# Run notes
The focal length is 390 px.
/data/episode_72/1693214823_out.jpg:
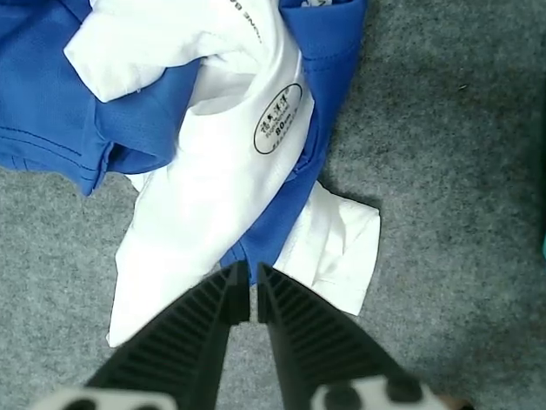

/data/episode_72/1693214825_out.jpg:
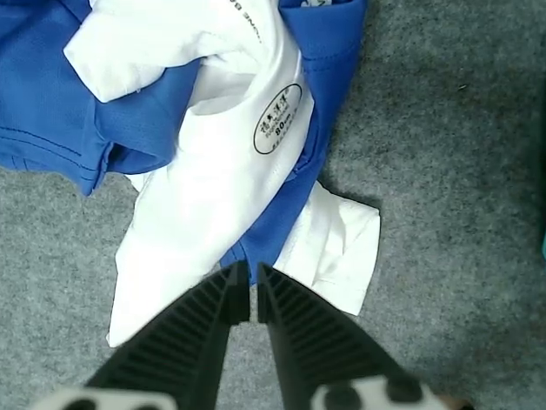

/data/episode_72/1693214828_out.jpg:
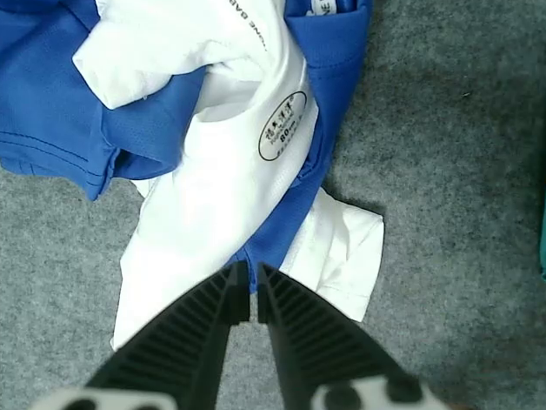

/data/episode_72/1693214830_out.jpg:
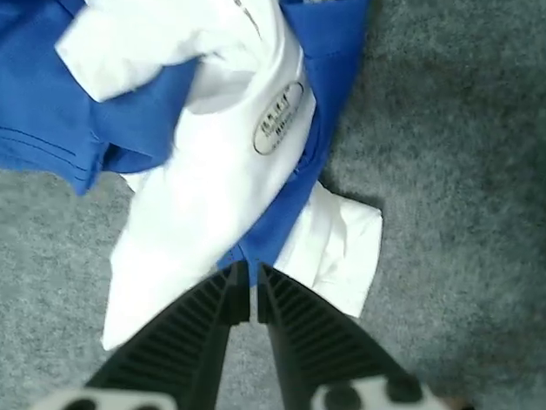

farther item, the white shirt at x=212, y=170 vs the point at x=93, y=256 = point at x=93, y=256
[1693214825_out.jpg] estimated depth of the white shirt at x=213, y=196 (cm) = 17
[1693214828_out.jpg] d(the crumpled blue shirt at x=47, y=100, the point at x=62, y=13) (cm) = 5
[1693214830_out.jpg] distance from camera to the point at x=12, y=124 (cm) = 21
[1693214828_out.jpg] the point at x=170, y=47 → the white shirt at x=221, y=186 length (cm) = 6
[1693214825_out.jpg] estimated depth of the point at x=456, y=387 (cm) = 25
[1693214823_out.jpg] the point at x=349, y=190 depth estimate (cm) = 24
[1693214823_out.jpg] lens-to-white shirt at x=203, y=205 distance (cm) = 18
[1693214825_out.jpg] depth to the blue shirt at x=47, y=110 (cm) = 21
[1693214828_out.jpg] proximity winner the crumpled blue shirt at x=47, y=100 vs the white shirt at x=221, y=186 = white shirt
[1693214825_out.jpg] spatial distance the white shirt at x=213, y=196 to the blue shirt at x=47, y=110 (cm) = 11
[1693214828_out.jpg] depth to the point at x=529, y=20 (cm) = 21
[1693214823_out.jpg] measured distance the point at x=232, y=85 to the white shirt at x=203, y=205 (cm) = 6
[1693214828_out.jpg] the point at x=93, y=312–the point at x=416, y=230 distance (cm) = 22
